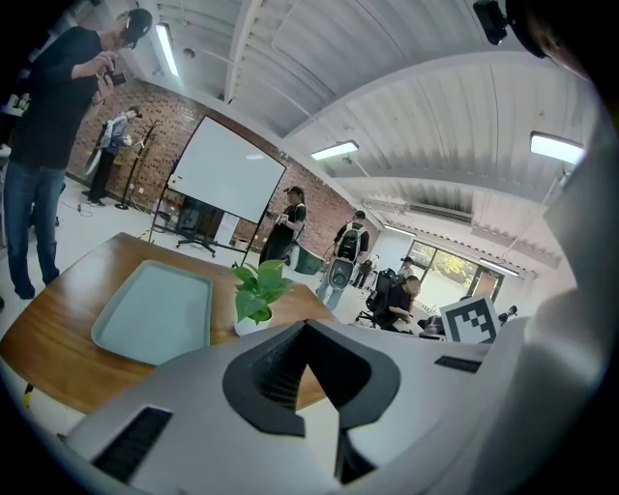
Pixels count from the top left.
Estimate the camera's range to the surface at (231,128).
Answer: 2.48 m
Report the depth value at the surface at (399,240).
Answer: 5.18 m
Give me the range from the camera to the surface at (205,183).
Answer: 1.45 m
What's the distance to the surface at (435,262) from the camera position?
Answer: 4.16 m
